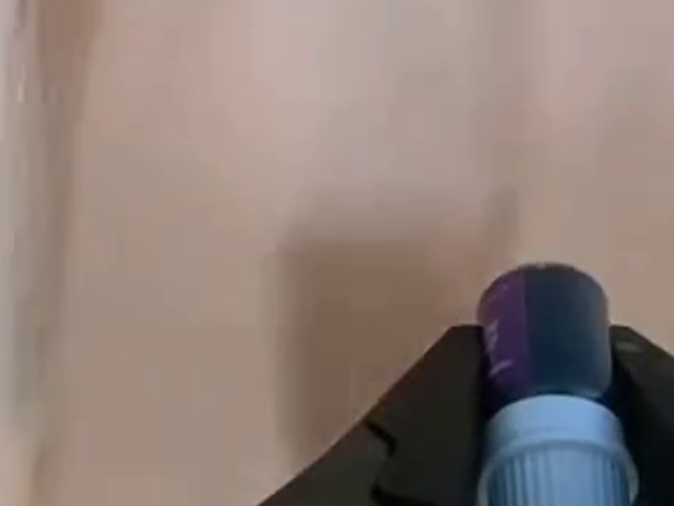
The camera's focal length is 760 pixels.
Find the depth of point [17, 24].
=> About 14.4 centimeters.
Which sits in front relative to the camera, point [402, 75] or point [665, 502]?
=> Point [665, 502].
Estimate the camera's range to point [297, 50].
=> About 13.1 centimeters.
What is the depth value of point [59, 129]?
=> About 14.4 centimeters.
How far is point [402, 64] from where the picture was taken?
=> About 12.6 centimeters.
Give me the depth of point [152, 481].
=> About 14.4 centimeters.
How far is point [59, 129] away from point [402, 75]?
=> About 6.2 centimeters.
